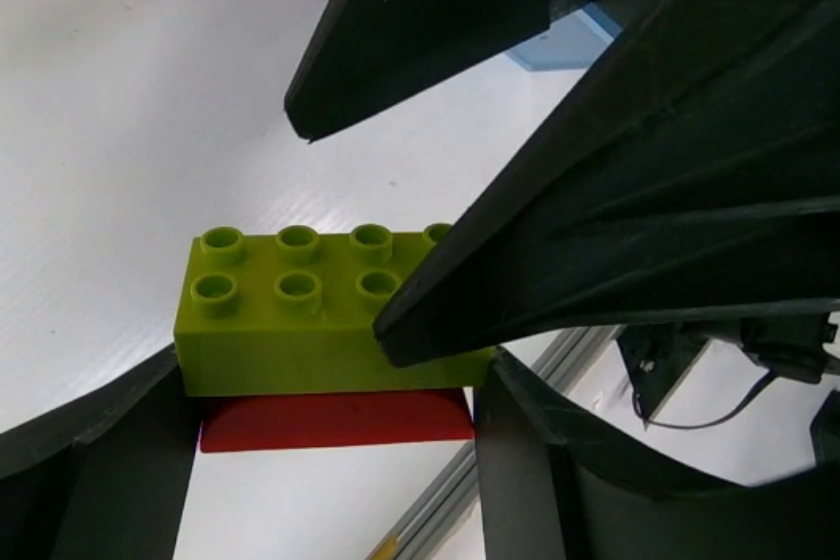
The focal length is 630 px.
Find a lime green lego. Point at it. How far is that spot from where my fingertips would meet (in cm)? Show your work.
Where the fingertips would meet: at (328, 357), depth ≈ 14.9 cm
Lime green lego: at (278, 310), depth ≈ 12.2 cm
Forward = object depth - fingertip depth = 12.2 - 14.9 = -2.7 cm
Right of the fingertips ≈ -0.9 cm
Down from the fingertips ≈ -1.2 cm
Total distance = √(forward² + right² + down²) = √((-2.7)² + (-0.9)² + (-1.2)²) = 3.1 cm
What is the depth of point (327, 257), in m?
0.14
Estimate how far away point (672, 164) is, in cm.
7.7
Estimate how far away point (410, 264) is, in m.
0.13
